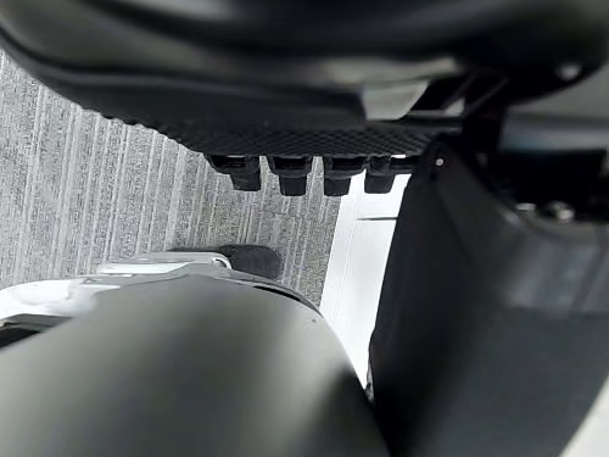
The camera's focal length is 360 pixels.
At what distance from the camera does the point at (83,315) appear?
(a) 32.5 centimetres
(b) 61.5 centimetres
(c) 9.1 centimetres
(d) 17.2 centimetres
c
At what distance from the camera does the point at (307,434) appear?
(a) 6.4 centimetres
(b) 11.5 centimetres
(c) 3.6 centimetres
a
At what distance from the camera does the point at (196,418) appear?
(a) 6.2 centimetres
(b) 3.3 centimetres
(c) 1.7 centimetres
a
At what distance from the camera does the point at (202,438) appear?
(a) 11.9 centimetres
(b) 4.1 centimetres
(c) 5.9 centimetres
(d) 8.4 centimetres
c
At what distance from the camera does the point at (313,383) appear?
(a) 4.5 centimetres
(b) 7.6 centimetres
b
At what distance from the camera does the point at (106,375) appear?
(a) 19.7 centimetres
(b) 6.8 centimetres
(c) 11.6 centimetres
b
